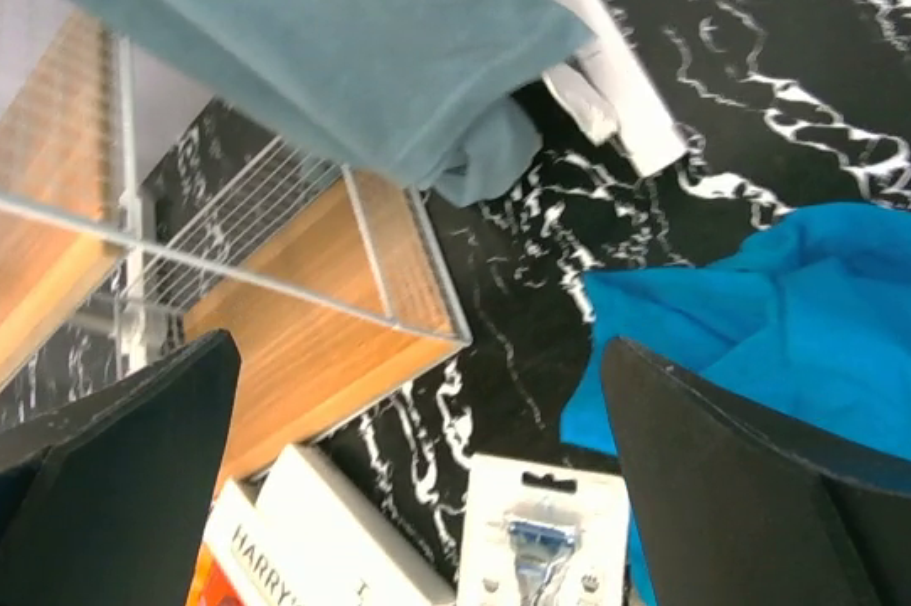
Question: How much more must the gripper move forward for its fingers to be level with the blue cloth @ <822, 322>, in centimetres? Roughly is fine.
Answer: Around 7 cm forward.

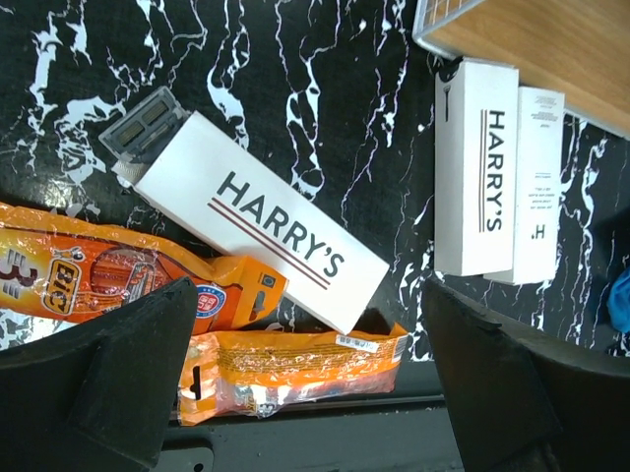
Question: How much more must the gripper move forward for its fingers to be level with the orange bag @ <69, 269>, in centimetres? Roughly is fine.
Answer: Around 3 cm forward.

